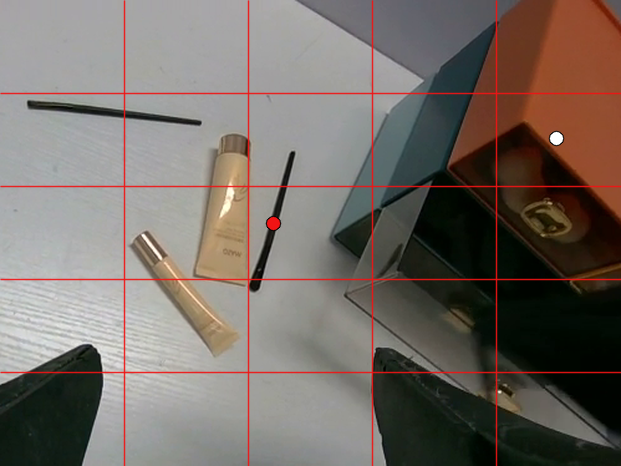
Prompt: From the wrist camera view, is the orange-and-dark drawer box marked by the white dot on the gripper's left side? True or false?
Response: false

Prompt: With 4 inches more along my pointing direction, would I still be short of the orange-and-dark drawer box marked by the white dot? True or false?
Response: true

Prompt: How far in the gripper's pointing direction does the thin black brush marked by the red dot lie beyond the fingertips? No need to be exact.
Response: ~12 inches

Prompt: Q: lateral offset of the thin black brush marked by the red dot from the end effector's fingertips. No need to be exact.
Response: 1 inch right

